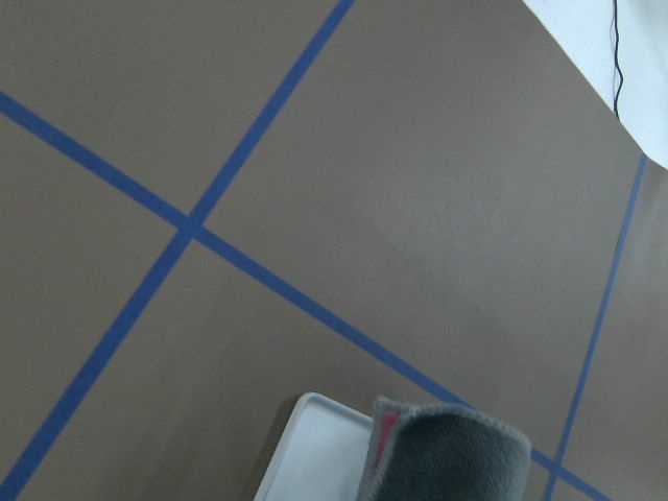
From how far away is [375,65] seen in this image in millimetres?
407

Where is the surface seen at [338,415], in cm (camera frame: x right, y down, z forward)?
(0.3, 11.2, 33.4)

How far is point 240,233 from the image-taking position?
32.2cm

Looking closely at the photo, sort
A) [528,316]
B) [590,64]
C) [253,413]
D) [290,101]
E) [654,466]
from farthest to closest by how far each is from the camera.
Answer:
[590,64] → [654,466] → [528,316] → [290,101] → [253,413]

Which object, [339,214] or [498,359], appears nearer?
[339,214]

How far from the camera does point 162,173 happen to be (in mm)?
303

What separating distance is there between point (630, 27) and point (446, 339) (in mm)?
812

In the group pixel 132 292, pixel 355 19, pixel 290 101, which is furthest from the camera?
pixel 355 19

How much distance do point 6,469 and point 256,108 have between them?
0.258 metres

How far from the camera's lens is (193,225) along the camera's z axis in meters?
0.307

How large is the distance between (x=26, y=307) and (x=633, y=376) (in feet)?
1.824

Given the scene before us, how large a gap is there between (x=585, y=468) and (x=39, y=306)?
1.544 ft

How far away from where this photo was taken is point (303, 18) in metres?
0.379

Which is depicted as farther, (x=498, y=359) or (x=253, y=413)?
(x=498, y=359)

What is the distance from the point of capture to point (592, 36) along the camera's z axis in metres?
0.800

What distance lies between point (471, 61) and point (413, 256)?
216 mm

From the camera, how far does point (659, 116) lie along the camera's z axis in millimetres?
867

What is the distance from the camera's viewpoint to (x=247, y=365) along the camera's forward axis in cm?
30.9

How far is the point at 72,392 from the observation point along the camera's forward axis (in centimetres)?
25.9

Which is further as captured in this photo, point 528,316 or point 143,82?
point 528,316

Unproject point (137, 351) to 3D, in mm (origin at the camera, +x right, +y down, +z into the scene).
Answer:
(-113, 56, 278)

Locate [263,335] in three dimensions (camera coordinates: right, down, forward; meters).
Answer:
(-0.046, 0.054, 0.318)

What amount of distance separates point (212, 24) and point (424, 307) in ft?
0.858
